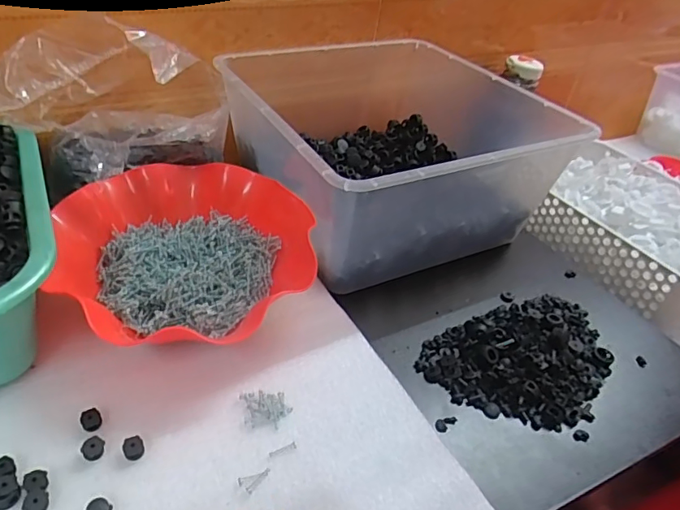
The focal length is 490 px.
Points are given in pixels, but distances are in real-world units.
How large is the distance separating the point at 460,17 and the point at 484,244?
350mm

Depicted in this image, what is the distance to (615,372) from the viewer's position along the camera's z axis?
1.427ft

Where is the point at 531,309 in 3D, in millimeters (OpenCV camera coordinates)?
(176, 50, 471)

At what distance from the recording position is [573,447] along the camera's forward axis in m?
0.380

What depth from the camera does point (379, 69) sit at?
0.668 m

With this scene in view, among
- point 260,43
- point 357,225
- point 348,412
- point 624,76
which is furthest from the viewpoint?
point 624,76

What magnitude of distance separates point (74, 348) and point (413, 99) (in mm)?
520

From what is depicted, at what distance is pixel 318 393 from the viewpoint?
1.223 ft

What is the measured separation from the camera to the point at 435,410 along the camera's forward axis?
1.287 ft

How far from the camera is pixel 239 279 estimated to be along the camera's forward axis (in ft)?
1.393

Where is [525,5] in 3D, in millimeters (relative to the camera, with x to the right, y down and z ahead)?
(260, -354, 722)

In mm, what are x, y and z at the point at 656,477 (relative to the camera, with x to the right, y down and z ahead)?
(754, 535, 1247)

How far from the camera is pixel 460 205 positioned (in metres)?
0.470

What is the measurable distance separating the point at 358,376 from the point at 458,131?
390mm

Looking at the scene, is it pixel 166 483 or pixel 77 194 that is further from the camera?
pixel 77 194

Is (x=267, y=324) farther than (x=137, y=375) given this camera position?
Yes

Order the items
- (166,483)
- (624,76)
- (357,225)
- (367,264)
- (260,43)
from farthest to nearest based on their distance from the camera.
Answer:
1. (624,76)
2. (260,43)
3. (367,264)
4. (357,225)
5. (166,483)

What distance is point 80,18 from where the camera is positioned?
450 millimetres

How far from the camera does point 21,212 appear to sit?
353 mm

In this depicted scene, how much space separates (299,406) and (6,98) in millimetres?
383

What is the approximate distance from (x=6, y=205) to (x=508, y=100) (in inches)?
20.35

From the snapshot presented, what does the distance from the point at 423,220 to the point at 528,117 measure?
198 millimetres

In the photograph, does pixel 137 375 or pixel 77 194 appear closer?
pixel 137 375
